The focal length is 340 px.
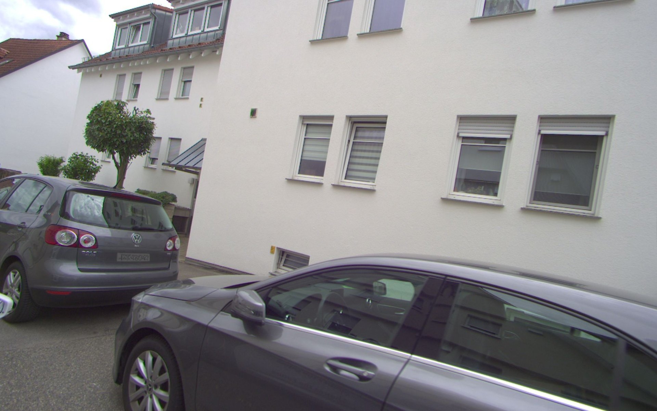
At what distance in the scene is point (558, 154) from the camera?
4.77 metres

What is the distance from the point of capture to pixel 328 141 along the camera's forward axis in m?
6.75

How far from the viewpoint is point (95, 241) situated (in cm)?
364

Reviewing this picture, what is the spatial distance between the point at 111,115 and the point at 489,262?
1167cm

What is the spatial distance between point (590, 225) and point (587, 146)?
108 centimetres

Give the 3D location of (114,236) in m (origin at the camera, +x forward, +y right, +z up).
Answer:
(3.75, -2.40, -0.23)

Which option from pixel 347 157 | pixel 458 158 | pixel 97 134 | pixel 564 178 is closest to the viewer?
pixel 564 178

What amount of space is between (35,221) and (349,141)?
15.5ft

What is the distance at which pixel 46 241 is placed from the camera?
340 centimetres

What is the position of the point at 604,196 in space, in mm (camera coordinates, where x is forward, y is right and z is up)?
(4351, 3539, 224)

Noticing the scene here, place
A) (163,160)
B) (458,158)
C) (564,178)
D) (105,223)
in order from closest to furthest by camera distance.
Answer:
(105,223)
(564,178)
(458,158)
(163,160)

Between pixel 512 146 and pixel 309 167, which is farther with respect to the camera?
pixel 309 167

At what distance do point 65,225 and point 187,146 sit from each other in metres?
9.85

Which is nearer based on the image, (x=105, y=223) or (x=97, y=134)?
(x=105, y=223)

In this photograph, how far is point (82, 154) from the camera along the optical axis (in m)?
14.1

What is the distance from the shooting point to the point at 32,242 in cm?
348

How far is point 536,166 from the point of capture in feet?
15.8

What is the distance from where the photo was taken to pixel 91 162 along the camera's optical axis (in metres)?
14.3

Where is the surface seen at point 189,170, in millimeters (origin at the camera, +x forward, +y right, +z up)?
(12445, -5168, 1568)

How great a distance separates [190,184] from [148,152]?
3.18 metres

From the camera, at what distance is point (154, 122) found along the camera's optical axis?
1394cm

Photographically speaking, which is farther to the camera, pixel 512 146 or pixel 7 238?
pixel 512 146

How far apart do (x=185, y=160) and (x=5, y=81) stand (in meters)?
15.0
